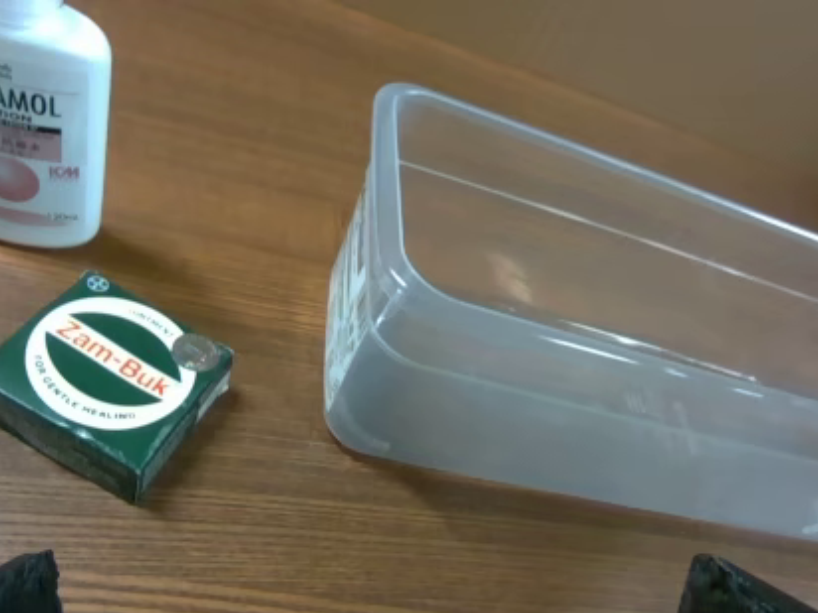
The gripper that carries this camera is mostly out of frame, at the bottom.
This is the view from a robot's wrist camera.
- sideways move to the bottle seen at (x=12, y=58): Left: 11.7cm.
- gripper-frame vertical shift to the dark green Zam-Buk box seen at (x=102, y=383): Down: 3.1cm.
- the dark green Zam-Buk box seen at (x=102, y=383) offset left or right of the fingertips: Left: 9.1cm.
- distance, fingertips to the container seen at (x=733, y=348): 37.7cm.
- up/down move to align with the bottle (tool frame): Up: 6.8cm.
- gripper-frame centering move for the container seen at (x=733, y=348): Right: 22.2cm, down: 9.7cm.
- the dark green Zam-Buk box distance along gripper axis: 11.9cm.
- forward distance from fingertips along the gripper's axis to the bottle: 15.9cm.
